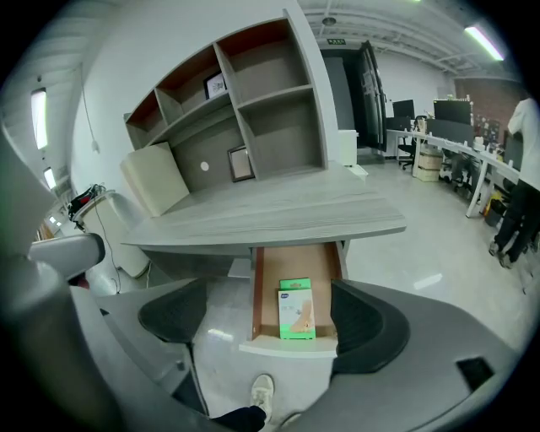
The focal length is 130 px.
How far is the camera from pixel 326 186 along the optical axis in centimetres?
29.4

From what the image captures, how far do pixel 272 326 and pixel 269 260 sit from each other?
154mm

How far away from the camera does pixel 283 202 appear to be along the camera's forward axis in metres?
0.280

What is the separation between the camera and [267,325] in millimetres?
235

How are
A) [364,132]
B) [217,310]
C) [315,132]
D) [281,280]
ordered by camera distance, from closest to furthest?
[281,280] → [315,132] → [217,310] → [364,132]

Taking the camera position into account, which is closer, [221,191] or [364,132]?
[221,191]

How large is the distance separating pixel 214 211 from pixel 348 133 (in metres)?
0.922

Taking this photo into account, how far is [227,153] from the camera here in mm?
520

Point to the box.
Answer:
(295, 308)

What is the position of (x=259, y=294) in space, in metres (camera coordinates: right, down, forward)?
(-0.021, 0.169, 0.257)

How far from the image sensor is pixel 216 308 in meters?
0.731

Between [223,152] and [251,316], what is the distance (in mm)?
600

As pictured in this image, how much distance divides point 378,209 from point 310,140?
382mm

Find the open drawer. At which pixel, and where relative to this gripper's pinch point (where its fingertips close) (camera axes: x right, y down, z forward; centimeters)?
(256, 290), offset (-2.0, 9.8, 13.5)

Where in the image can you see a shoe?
(261, 393)

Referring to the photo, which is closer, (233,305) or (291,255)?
(291,255)

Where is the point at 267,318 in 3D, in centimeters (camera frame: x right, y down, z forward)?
(-0.5, 22.7, 24.4)

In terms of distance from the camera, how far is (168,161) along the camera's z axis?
503 mm

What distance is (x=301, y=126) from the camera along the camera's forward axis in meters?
0.414

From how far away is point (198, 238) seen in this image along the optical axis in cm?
25.1
